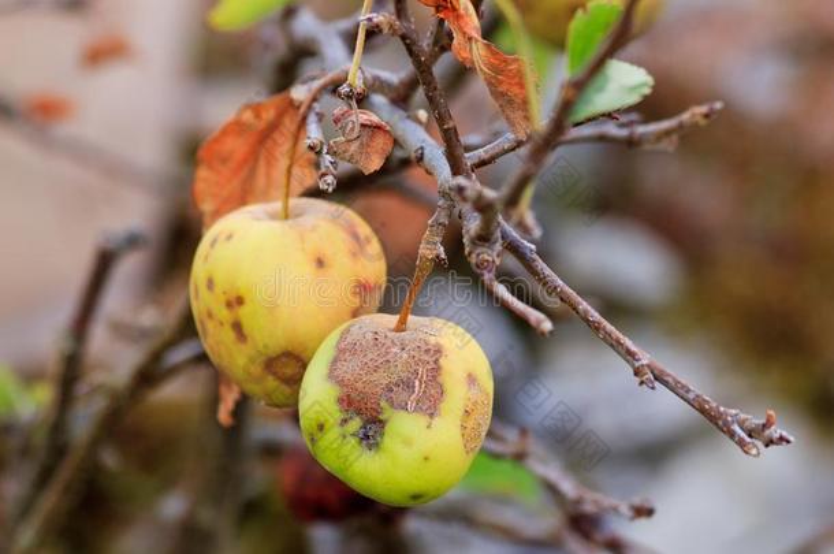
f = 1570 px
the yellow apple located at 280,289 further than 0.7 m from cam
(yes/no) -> No.
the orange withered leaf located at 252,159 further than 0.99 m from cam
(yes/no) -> No.
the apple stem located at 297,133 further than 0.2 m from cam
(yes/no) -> Yes.
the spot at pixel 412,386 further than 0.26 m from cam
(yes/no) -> Yes.
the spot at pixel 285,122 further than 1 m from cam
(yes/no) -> No.
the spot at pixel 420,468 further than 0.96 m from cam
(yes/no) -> No.
